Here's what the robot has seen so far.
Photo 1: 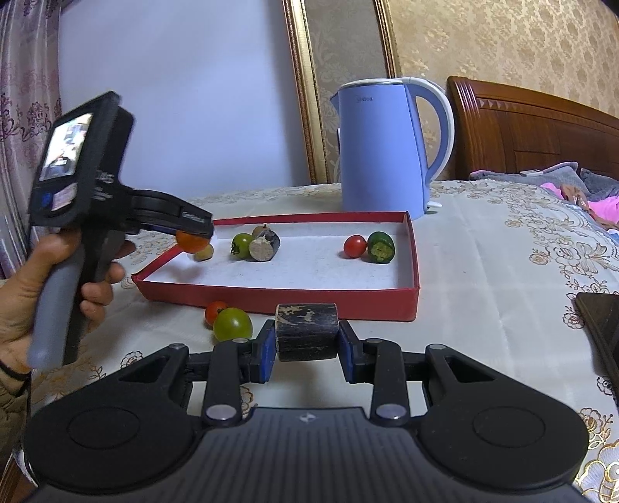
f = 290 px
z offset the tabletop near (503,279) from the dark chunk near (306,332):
13cm.
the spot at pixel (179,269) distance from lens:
39cm.
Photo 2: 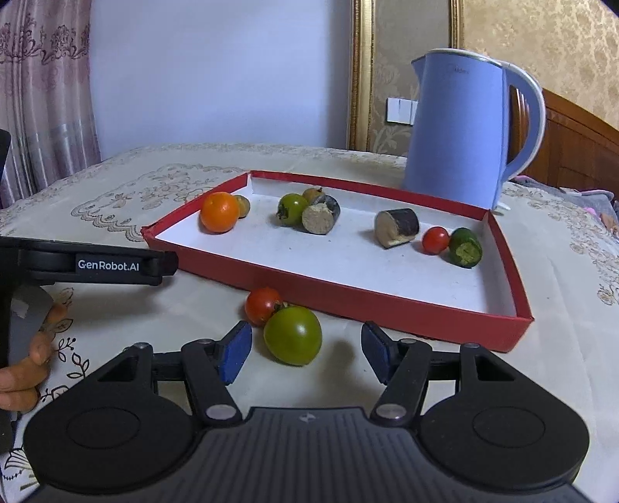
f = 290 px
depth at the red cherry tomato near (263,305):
18cm.
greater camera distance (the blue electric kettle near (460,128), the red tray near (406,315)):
The blue electric kettle.
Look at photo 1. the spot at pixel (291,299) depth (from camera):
25cm.
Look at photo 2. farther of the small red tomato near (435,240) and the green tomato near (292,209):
The green tomato.
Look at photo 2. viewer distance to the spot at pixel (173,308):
20cm.
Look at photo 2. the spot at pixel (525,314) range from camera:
15cm.
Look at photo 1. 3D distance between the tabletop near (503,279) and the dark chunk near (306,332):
25cm.
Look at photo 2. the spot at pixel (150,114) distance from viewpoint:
104cm.
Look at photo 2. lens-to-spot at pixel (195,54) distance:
90cm.
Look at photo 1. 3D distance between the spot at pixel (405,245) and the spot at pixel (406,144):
17cm.
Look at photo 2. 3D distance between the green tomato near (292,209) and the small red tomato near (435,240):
15cm.
